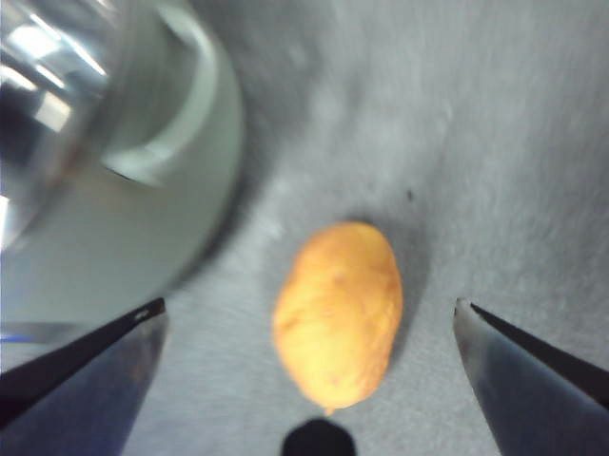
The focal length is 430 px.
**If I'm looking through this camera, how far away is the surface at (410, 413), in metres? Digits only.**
0.237

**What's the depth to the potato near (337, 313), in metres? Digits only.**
0.197

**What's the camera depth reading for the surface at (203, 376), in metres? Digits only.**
0.273

